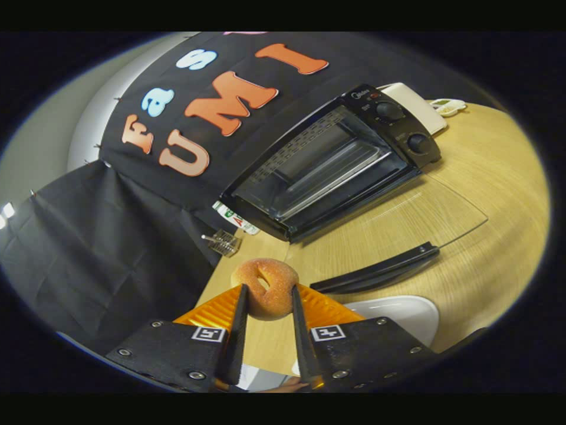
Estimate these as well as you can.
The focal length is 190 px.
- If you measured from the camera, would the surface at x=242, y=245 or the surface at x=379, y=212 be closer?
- The surface at x=379, y=212.
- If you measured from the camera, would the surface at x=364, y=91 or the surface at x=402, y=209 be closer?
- The surface at x=364, y=91.
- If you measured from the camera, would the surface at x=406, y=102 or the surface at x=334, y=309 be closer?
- The surface at x=334, y=309.
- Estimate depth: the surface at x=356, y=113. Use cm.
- It's 21.2 cm away.
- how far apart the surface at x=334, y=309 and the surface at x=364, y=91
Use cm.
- Approximately 26.5 cm.
